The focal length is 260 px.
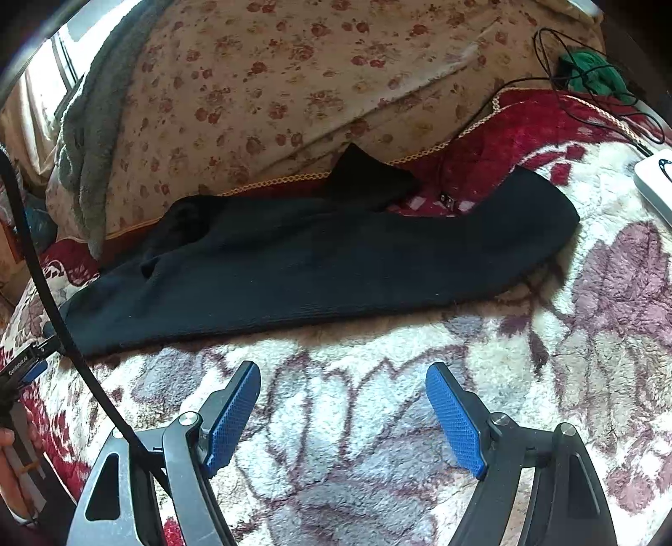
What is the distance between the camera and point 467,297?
0.156 meters

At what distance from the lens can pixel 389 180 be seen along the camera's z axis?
0.960ft

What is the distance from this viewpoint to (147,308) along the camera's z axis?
8.15 inches

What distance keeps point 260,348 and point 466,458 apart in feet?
0.451

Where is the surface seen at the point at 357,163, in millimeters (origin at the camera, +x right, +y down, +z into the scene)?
(27, -138, 305)

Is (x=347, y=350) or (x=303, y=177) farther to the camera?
(x=303, y=177)

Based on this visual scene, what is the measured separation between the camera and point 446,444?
10.0 centimetres

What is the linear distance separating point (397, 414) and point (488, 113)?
0.354 m

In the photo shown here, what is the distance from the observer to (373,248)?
7.78 inches

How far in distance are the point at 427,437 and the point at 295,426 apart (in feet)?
0.235

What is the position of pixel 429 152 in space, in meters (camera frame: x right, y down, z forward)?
(0.121, -0.160, 0.299)

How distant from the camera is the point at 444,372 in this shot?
0.098 meters

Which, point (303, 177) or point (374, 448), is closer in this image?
point (374, 448)

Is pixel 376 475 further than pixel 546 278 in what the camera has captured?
No

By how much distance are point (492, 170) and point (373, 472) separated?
11.26 inches

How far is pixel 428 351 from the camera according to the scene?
0.140 meters

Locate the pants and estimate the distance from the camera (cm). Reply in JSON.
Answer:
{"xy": [319, 261], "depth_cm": 19.8}

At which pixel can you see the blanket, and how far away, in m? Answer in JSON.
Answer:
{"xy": [378, 378], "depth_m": 0.135}

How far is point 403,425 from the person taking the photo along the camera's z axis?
0.112 m
